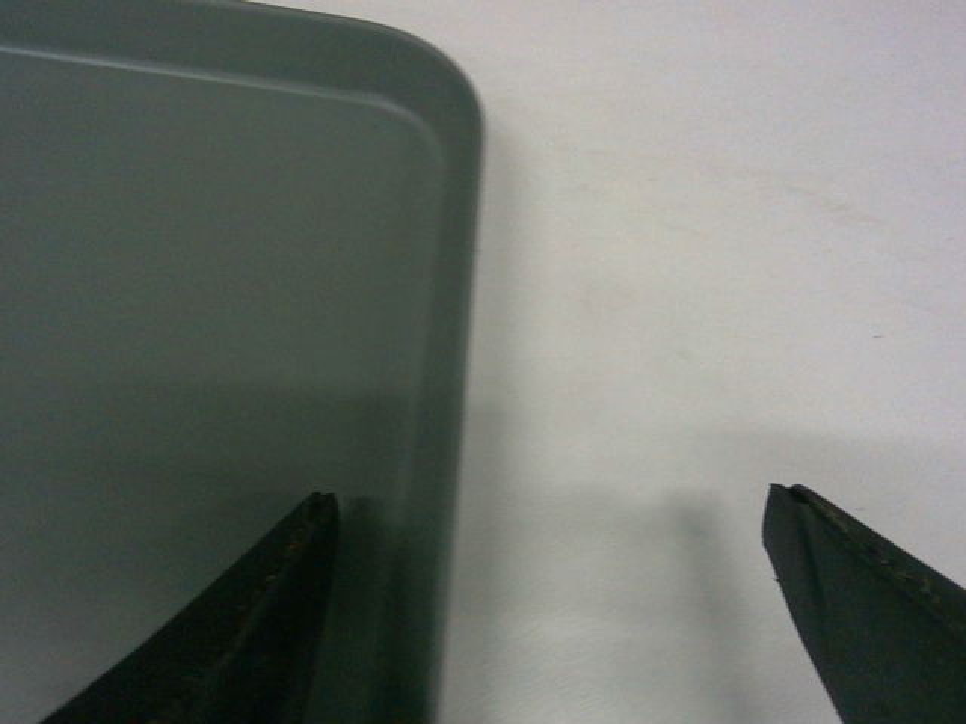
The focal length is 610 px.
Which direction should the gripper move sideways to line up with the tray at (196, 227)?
left
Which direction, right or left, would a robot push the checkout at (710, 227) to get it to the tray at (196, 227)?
left
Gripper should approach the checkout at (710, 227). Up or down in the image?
up
